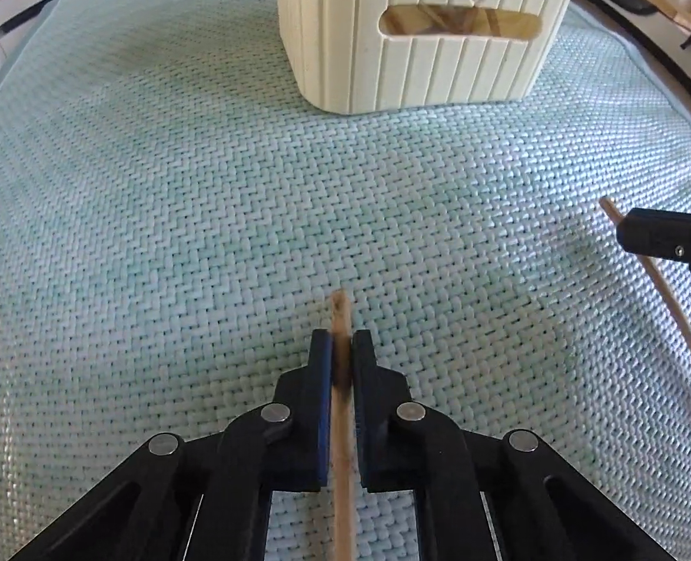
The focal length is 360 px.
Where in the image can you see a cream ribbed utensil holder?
(417, 13)

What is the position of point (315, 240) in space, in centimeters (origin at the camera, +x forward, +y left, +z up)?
(15.1, 1.3, 1.7)

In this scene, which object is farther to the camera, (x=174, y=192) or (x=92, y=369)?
(x=174, y=192)

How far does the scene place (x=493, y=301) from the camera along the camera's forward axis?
0.141 metres

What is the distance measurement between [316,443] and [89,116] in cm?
24.7

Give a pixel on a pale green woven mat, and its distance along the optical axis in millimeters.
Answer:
(163, 211), 154 millimeters

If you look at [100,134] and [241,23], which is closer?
[100,134]

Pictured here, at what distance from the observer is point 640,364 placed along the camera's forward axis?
13.1 cm

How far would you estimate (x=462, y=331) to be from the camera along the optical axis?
0.136 metres

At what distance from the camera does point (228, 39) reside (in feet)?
0.715

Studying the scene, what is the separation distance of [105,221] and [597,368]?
241mm

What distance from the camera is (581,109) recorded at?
204 mm

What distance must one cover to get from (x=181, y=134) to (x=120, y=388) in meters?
0.136

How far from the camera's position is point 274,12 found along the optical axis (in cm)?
23.7

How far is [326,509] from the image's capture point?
4.28 inches

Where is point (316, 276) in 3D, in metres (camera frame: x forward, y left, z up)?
(0.144, 0.012, 0.001)

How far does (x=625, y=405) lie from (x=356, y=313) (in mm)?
133

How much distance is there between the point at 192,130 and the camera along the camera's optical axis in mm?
177

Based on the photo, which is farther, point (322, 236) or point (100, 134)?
point (100, 134)

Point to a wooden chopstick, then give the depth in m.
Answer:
(341, 424), 0.118 m
